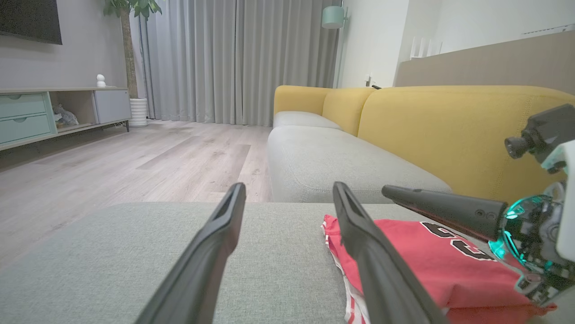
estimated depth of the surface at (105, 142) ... 2.03 m
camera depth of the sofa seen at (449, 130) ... 0.80 m
